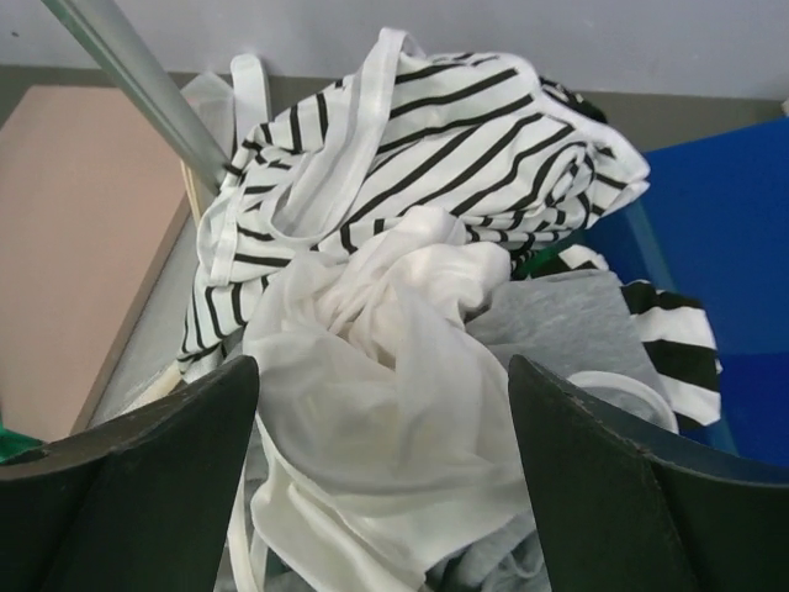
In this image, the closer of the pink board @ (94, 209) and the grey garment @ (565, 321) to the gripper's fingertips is the grey garment.
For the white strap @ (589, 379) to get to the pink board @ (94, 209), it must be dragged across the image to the left.
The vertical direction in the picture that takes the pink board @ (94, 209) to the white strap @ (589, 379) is down.
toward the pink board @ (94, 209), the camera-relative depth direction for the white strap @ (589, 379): farther
